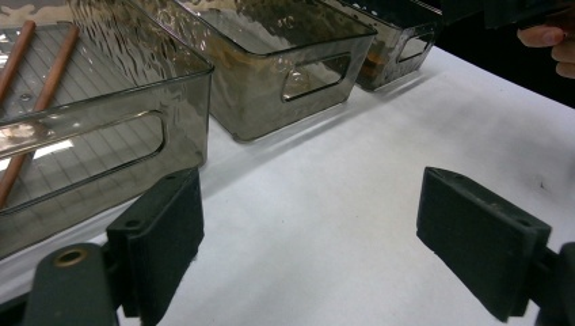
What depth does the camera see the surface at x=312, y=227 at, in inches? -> 7.7 in
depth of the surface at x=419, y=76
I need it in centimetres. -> 41.6 cm
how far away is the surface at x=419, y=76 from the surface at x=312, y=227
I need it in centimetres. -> 32.5 cm
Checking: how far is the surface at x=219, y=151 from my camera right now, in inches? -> 8.9 in
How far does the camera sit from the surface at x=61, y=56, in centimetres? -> 25.6 cm
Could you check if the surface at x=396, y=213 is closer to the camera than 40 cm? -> yes
